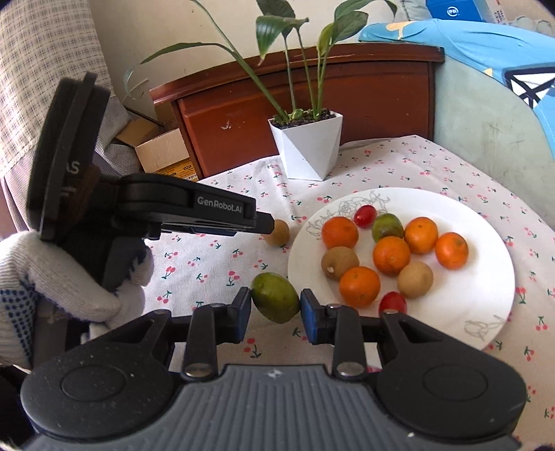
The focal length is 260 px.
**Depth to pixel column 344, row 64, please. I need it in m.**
0.323 m

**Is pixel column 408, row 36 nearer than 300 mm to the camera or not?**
no

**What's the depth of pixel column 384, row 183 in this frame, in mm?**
309 mm

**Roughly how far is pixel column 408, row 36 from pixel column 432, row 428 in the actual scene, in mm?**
601 mm

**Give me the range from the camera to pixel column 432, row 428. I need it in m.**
0.032 m

